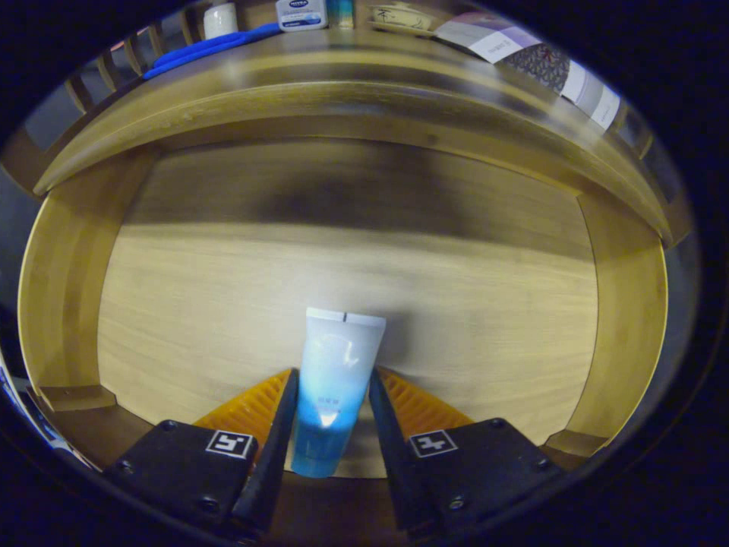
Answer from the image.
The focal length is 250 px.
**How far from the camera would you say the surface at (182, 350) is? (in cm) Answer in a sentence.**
The surface at (182, 350) has a depth from the camera of 12.7 cm.

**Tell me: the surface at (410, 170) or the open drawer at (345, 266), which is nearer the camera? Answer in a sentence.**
Depth-wise, of the surface at (410, 170) and the open drawer at (345, 266), the nearer is the open drawer at (345, 266).

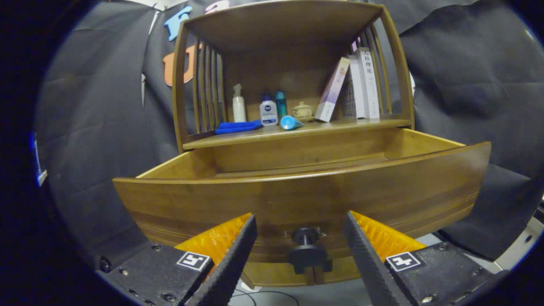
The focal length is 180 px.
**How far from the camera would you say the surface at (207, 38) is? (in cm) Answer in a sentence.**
The surface at (207, 38) has a depth from the camera of 44.3 cm.

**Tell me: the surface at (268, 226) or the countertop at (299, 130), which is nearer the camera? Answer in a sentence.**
Depth-wise, of the surface at (268, 226) and the countertop at (299, 130), the nearer is the surface at (268, 226).

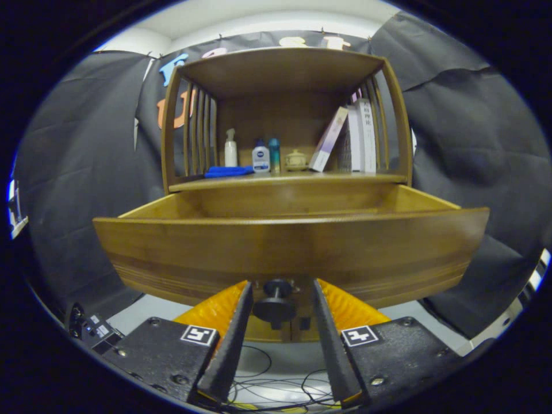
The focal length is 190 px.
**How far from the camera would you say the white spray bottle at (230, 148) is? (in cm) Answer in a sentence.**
The white spray bottle at (230, 148) has a depth from the camera of 62.2 cm.

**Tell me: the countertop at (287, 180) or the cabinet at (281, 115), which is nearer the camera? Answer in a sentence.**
Depth-wise, of the countertop at (287, 180) and the cabinet at (281, 115), the nearer is the countertop.

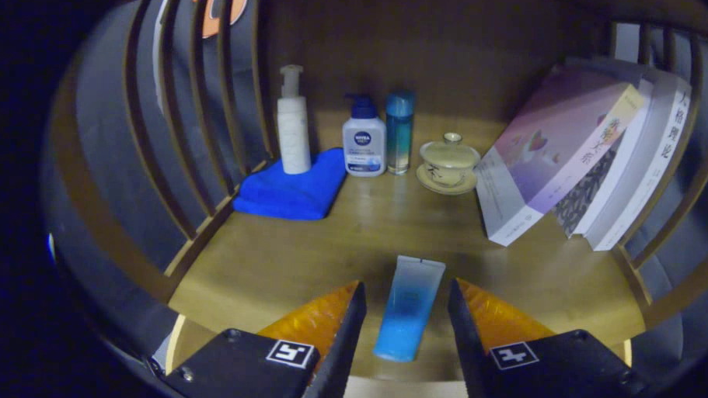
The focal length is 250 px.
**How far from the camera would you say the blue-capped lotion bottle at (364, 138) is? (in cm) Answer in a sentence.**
The blue-capped lotion bottle at (364, 138) has a depth from the camera of 33.0 cm.

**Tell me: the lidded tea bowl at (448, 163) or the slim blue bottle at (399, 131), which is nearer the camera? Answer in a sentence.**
Depth-wise, of the lidded tea bowl at (448, 163) and the slim blue bottle at (399, 131), the nearer is the lidded tea bowl.

